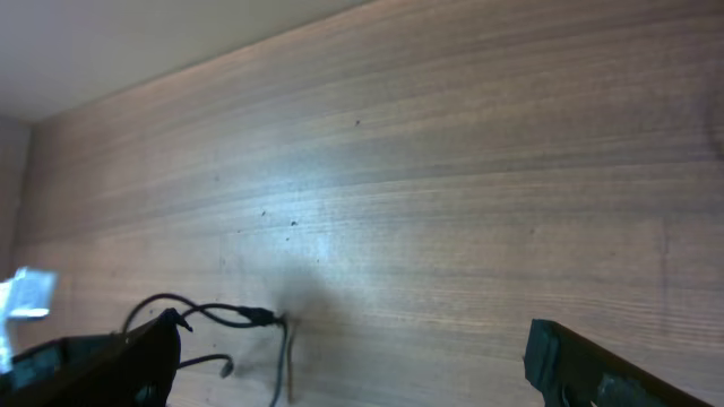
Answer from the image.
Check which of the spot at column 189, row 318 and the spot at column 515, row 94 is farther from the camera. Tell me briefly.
Farther: the spot at column 189, row 318

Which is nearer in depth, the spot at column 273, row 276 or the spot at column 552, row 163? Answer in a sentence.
That would be the spot at column 552, row 163.

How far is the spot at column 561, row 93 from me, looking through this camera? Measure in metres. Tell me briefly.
Looks like 0.338 m.

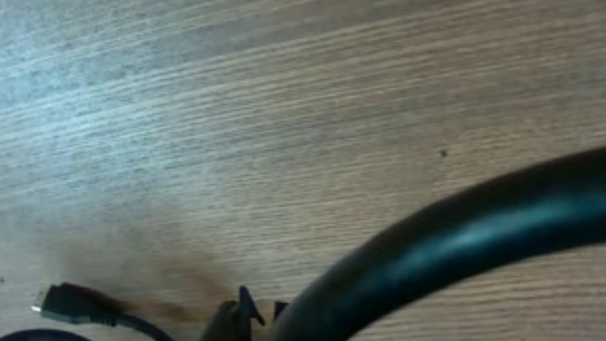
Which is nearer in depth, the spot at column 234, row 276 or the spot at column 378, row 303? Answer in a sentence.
That would be the spot at column 378, row 303.

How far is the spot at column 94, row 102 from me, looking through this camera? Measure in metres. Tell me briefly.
Looks like 0.287 m.

